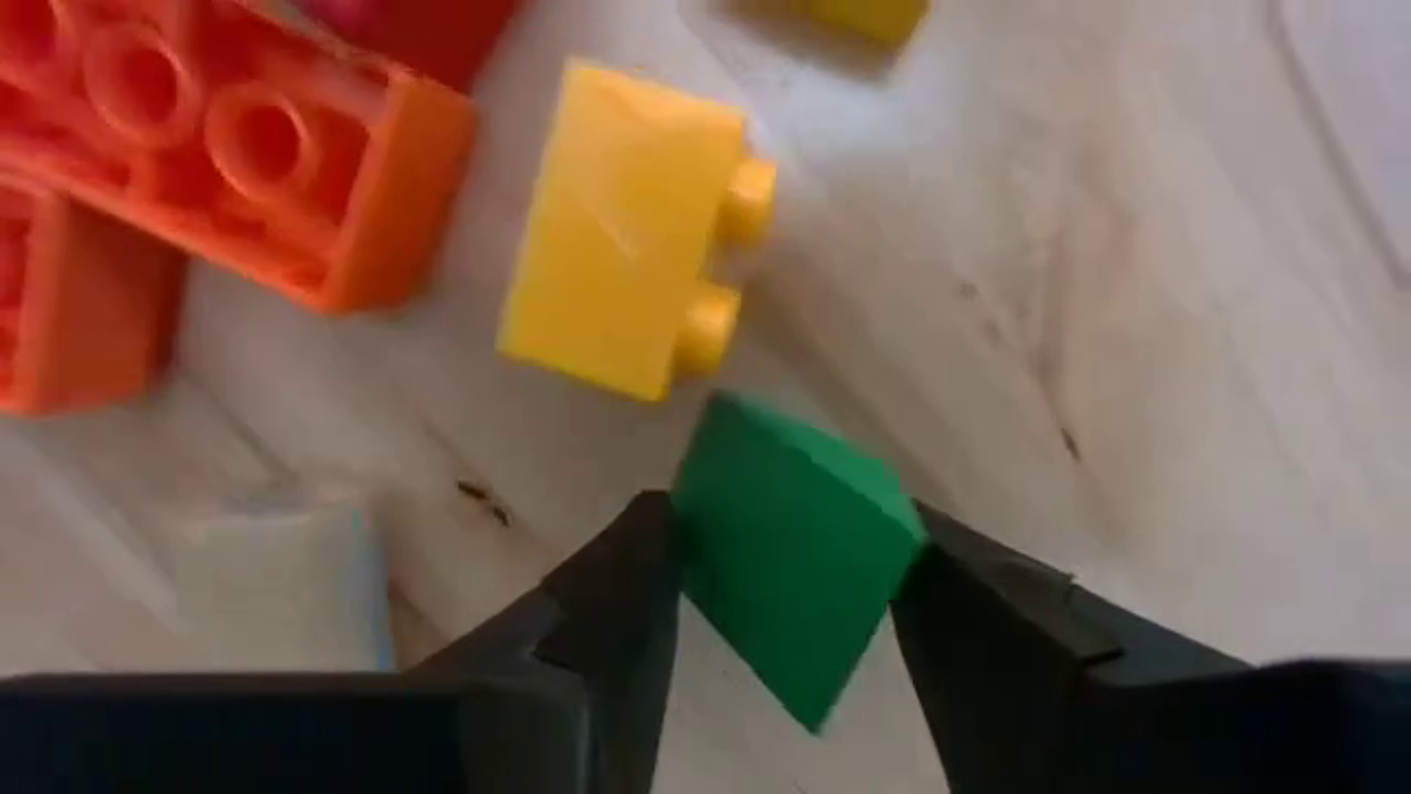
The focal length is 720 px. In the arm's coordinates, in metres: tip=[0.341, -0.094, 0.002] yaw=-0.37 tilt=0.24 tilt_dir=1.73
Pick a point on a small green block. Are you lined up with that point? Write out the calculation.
Small green block: at (788, 548)
Where the gripper would land: (787, 525)
Error right in the image ≈ 0.000 m
Error up in the image ≈ 0.002 m
Image right, in the arm's axes = (cos(yaw), sin(yaw)) = (cos(-0.37), sin(-0.37)) = (0.932, -0.362)
Image up, in the arm's axes = (-sin(yaw), cos(yaw)) = (0.362, 0.932)
Move = error right × image right + error up × image up = 0.000 × (0.932, -0.362) + 0.002 × (0.362, 0.932) = (0.001, 0.002) m
New position = tip + move = (0.341, -0.094) + (0.001, 0.002) = (0.342, -0.092) m
Distance to move = √(0.001² + 0.002²) = 0.002 m
Lined up (within 0.02 m)? 0.002 < 0.02, so yes
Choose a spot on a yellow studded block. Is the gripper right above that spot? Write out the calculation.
Yellow studded block: at (629, 232)
Where the gripper would land: (787, 525)
Error right in the image ≈ -0.017 m
Error up in the image ≈ 0.042 m
Image right, in the arm's axes = (cos(yaw), sin(yaw)) = (cos(-0.37), sin(-0.37)) = (0.932, -0.362)
Image up, in the arm's axes = (-sin(yaw), cos(yaw)) = (0.362, 0.932)
Move = error right × image right + error up × image up = -0.017 × (0.932, -0.362) + 0.042 × (0.362, 0.932) = (-0.001, 0.045) m
New position = tip + move = (0.341, -0.094) + (-0.001, 0.045) = (0.340, -0.049) m
Distance to move = √((-0.001)² + 0.045²) = 0.045 m
Lined up (within 0.02 m)? 0.045 ≥ 0.02, so no
